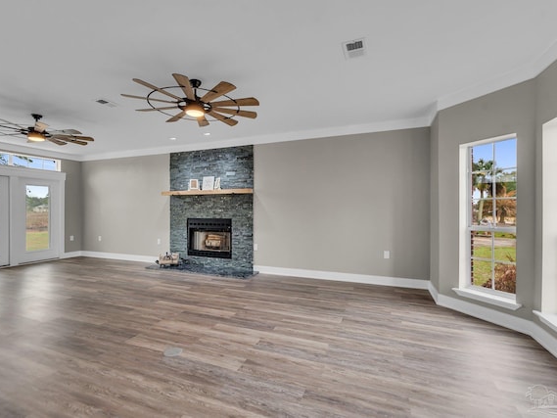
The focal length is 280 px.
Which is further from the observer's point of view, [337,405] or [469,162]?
[469,162]

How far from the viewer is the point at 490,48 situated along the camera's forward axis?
262 centimetres

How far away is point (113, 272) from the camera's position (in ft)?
18.0

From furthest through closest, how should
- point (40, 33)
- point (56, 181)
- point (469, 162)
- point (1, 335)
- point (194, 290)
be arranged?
point (56, 181)
point (194, 290)
point (469, 162)
point (1, 335)
point (40, 33)

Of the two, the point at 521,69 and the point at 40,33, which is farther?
the point at 521,69

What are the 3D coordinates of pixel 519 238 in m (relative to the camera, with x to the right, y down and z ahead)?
(2.51, 0.31, 3.05)

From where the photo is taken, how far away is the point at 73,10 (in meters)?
1.95

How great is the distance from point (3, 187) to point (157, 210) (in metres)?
3.18

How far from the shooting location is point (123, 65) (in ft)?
8.88

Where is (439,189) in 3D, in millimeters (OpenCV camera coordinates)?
(2143, -262, 3863)

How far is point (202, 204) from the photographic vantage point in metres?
6.13

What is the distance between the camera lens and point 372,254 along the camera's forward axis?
4.86m

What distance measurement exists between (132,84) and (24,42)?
974 mm

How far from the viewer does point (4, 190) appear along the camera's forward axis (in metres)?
5.82

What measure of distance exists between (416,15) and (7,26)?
10.2 ft

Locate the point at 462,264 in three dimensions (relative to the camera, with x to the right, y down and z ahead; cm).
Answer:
(231, 70, 364)

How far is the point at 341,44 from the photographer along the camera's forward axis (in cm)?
248

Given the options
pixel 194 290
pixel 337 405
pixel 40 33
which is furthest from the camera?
pixel 194 290

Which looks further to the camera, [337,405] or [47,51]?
[47,51]

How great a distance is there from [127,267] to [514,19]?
22.5ft

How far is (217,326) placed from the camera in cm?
304

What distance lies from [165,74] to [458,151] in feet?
11.8

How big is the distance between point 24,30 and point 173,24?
121 cm
